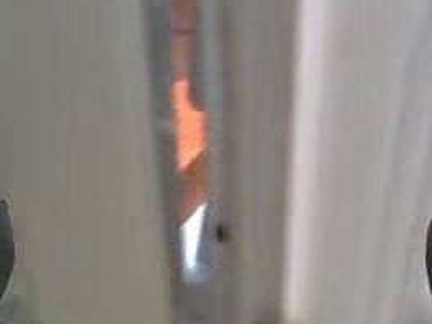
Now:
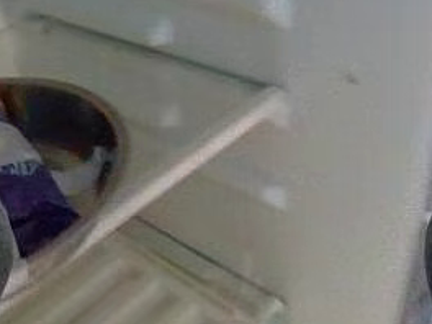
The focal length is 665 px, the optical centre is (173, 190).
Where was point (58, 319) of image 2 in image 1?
out of view
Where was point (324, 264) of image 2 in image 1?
[39, 147]
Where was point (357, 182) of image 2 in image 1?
out of view
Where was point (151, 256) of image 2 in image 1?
out of view
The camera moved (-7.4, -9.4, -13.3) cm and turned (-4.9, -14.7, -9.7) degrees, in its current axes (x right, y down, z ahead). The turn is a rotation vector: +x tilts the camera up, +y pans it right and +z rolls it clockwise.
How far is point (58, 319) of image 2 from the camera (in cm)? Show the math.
In image 1: out of view, so can't triangulate
Estimated depth ~ 44.3 cm
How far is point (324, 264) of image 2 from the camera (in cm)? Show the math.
In image 1: (39, 147)
Lens distortion: small
With the camera's turn undone = (39, 147) rotated by (4.9, 14.7, 9.7) degrees = (224, 83)
Parallax in y = 83 - 264 = -181 px
Pixels from centre = 83 - 190 = -107 px
Depth = (focal length * move down - pixels from centre * move ahead) / parallax = (665 * (-9.4) - (-107) * (-13.3)) / (-181) = (-6251 - 1423.1) / (-181) = -7674.1 / (-181) = 42.4 cm
